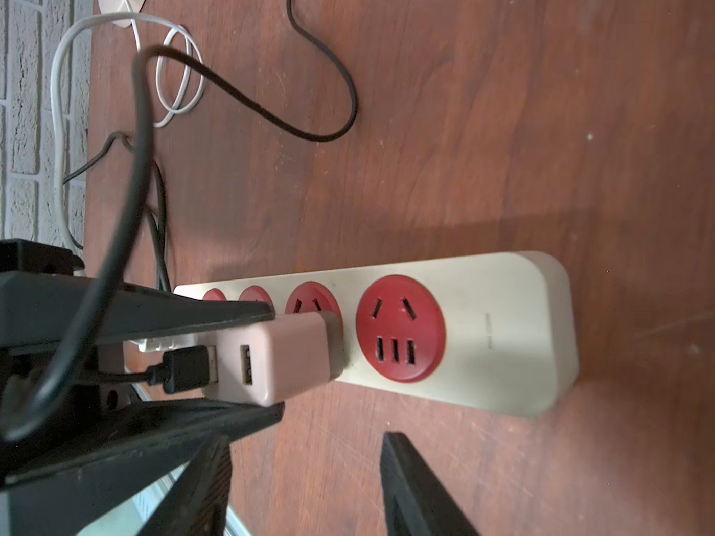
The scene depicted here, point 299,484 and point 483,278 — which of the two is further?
point 299,484

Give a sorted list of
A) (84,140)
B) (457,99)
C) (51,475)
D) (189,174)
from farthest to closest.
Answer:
(84,140), (189,174), (457,99), (51,475)

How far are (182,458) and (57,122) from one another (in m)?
0.70

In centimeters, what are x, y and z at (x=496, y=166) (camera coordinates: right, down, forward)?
(4.8, -3.4, 13.2)

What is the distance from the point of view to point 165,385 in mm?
112

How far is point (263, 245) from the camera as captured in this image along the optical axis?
0.22m

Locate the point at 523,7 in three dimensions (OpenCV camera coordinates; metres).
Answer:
(0.055, -0.083, 0.125)

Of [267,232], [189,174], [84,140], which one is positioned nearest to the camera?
[267,232]

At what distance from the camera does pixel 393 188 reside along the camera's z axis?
15.8cm

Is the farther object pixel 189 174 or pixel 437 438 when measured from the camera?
pixel 189 174

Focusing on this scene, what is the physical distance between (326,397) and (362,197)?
10.1cm

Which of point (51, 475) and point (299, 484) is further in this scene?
point (299, 484)

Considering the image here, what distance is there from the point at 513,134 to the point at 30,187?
0.75 m

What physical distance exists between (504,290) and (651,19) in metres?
0.08

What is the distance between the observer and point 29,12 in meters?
0.48

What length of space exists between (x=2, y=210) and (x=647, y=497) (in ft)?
2.63

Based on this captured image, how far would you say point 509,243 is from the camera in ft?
0.42

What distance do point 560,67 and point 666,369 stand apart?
88mm

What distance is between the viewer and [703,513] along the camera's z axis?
105 mm

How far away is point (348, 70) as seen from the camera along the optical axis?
0.563 feet

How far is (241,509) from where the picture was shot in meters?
0.24

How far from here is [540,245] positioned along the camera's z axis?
0.408 feet

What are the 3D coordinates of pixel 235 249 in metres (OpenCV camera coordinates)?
(-0.090, -0.013, 0.239)
